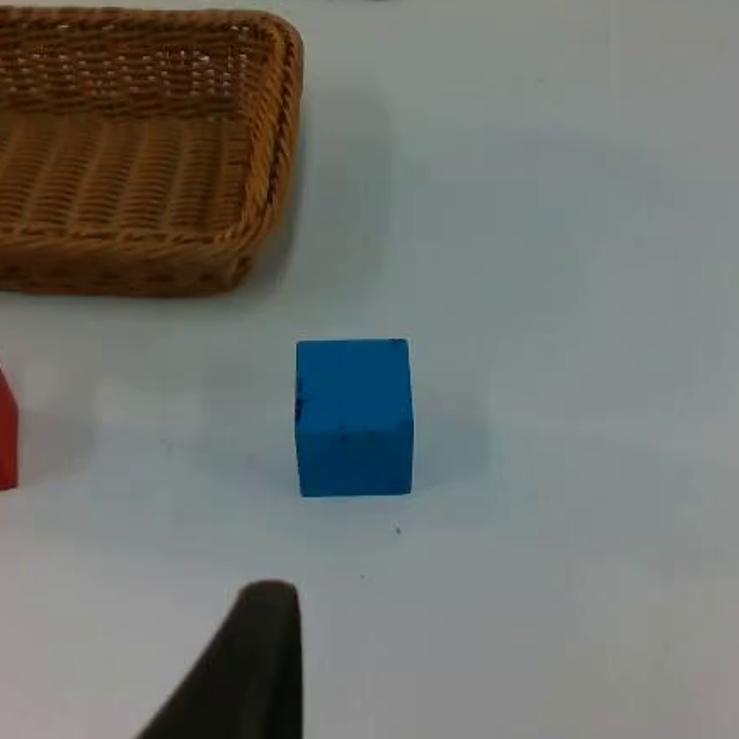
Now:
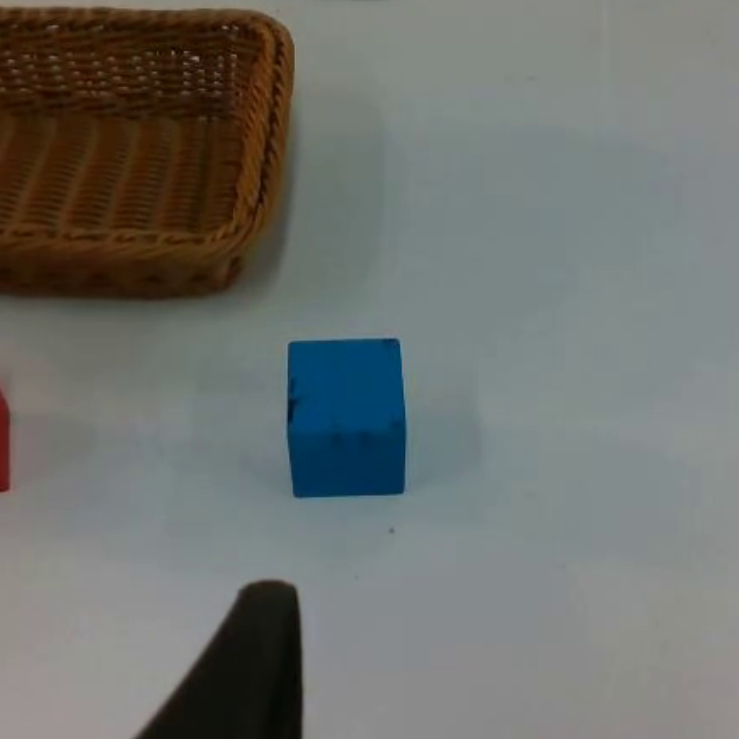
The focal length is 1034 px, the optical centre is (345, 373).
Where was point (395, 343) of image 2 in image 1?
[404, 343]
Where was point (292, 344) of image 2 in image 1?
[300, 344]
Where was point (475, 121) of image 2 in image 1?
[484, 123]
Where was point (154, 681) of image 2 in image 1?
[160, 679]
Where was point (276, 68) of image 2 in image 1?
[286, 69]
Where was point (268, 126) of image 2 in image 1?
[277, 127]
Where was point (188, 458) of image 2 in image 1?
[195, 457]
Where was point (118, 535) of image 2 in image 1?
[125, 533]
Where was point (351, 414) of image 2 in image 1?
[359, 414]
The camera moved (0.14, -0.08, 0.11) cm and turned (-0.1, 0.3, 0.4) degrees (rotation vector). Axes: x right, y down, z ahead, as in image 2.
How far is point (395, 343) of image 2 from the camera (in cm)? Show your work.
In image 1: (404, 343)
Lens distortion: small
Without the rotation = (404, 343) rotated by (0.1, -0.3, -0.4) degrees = (398, 341)
Disparity in x = 398 - 395 = 3 px, too small to triangulate
Estimated depth ~ 44.9 cm
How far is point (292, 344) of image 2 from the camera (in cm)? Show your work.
In image 1: (300, 344)
Lens distortion: small
Without the rotation = (300, 344) rotated by (0.1, -0.3, -0.4) degrees = (294, 343)
Disparity in x = 294 - 292 = 2 px, too small to triangulate
Estimated depth ~ 45.1 cm
